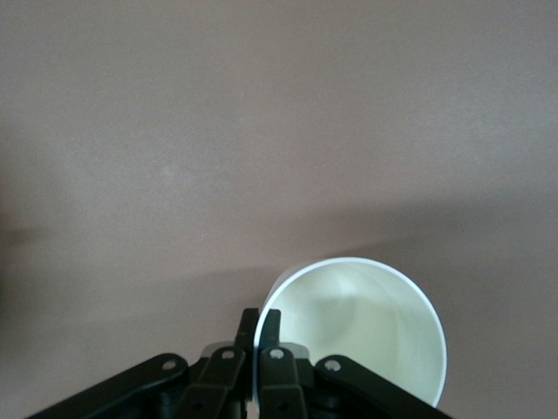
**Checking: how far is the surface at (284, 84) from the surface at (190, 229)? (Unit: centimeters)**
13.1 centimeters

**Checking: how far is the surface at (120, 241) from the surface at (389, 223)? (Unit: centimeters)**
20.7 centimeters

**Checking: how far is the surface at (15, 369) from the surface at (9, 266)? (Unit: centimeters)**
8.1 centimeters

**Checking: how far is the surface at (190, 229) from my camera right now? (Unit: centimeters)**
25.9 centimeters

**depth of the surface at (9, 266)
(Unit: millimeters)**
261 millimeters

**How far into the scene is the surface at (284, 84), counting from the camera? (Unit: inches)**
10.0 inches

